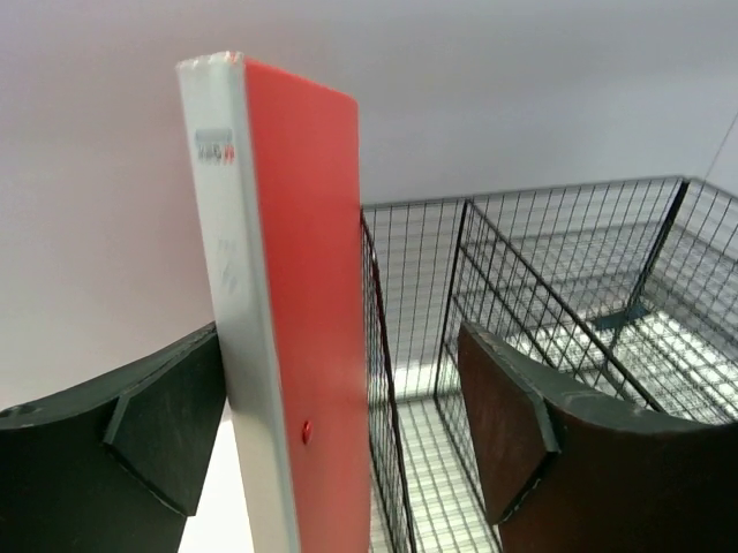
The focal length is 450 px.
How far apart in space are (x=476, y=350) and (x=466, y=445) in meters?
0.375

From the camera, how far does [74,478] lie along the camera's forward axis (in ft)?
0.224

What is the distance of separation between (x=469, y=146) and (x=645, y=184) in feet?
0.875

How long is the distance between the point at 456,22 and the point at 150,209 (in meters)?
0.272

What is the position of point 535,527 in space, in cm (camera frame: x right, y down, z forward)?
(3.3, 4.6, 8.3)

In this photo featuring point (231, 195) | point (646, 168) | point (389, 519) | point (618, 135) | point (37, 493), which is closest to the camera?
point (37, 493)

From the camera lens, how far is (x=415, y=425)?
48.0cm

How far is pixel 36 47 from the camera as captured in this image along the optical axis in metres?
0.258

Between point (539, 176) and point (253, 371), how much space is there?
1.418ft

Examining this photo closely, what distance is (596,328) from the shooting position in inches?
23.30

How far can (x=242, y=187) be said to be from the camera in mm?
101

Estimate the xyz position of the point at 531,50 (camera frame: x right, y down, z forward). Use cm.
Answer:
(14.5, -19.7, 38.2)

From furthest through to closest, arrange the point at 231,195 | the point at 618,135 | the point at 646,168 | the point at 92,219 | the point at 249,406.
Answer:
the point at 646,168 > the point at 618,135 > the point at 92,219 > the point at 249,406 > the point at 231,195

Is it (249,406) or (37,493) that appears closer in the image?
(37,493)

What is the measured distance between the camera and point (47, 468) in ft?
0.205

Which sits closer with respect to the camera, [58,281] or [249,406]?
[249,406]

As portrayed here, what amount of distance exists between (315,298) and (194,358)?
52mm

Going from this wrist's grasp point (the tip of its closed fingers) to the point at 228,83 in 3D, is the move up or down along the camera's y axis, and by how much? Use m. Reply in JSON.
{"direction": "up", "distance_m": 0.058}

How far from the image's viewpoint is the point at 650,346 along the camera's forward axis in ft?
1.866

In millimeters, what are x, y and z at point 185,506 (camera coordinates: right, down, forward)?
(-43, 56, 110)

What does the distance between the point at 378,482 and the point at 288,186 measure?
0.373 m

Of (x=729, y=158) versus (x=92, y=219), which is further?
(x=729, y=158)

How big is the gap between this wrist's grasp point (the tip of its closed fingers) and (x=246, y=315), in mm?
44

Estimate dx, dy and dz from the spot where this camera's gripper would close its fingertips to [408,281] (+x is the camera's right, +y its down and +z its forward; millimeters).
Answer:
(56, -16, 329)

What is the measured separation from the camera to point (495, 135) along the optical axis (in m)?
0.418

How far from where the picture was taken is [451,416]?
19.24 inches

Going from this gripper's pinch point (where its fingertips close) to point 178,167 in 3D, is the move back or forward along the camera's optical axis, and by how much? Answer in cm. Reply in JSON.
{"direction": "forward", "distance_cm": 17.6}
